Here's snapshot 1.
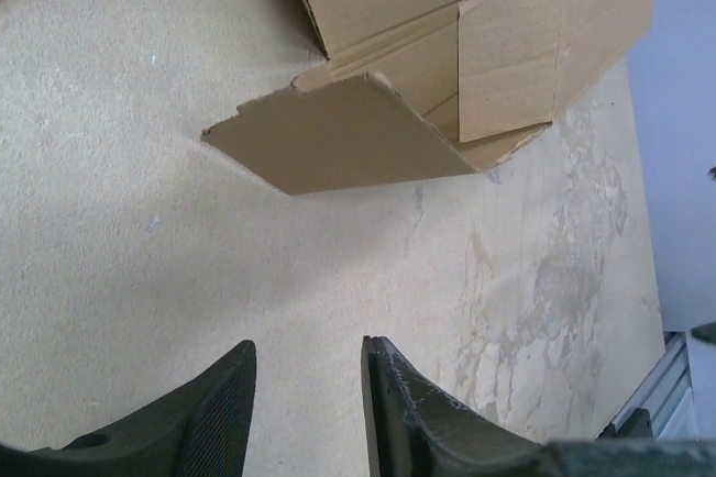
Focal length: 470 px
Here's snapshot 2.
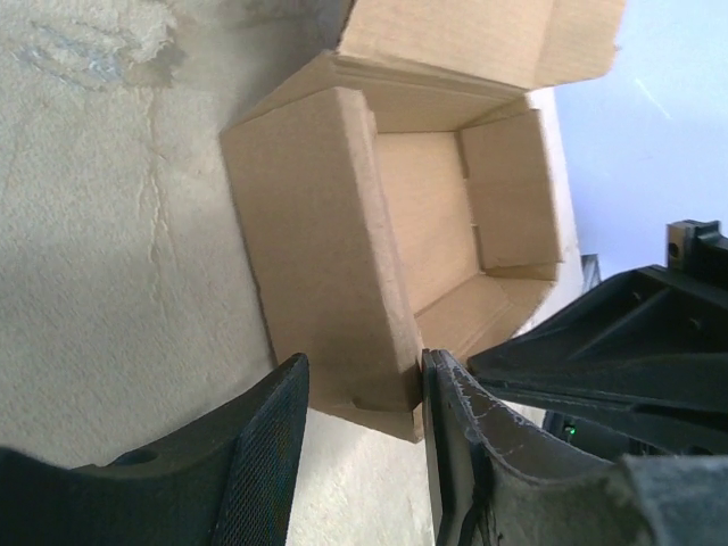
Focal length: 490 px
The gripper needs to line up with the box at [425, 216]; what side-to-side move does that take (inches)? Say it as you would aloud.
Right: one inch
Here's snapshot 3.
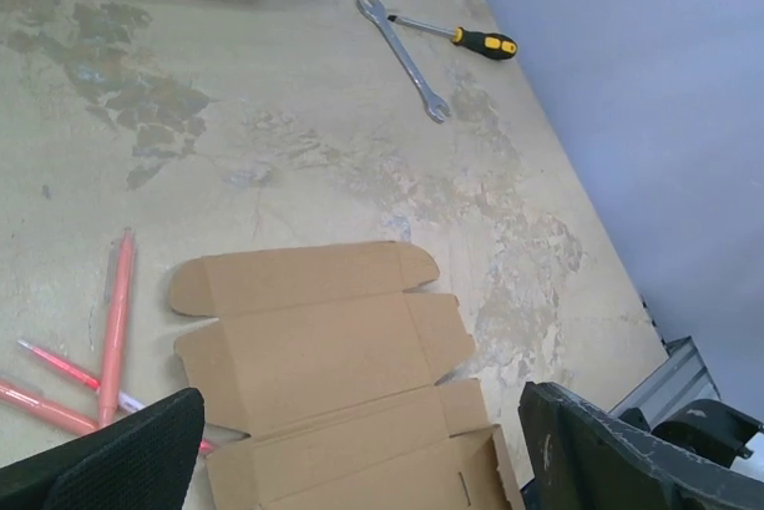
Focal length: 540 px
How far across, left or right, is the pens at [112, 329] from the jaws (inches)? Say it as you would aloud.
Left: seven inches
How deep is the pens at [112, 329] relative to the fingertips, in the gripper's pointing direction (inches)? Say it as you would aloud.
Five inches
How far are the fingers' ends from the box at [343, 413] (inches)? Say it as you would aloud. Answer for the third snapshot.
Eleven inches
